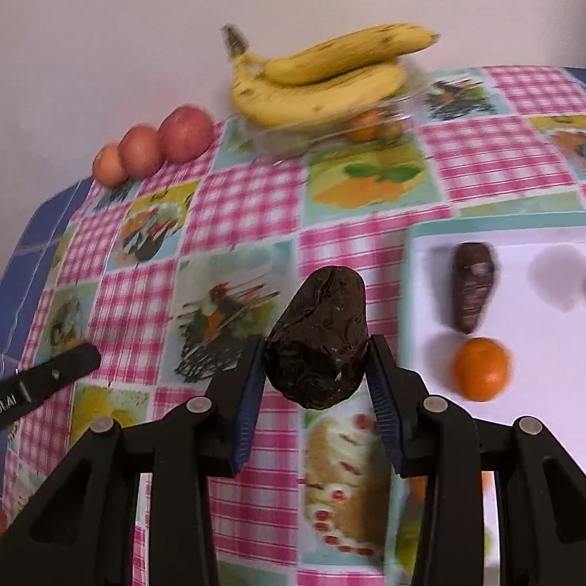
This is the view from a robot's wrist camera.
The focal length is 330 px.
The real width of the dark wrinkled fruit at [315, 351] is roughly 0.033m.
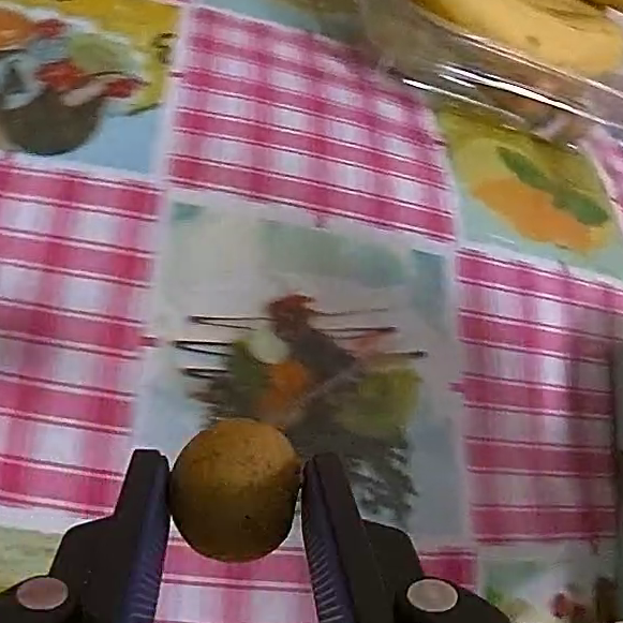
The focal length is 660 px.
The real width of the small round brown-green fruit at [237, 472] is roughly 0.021m.
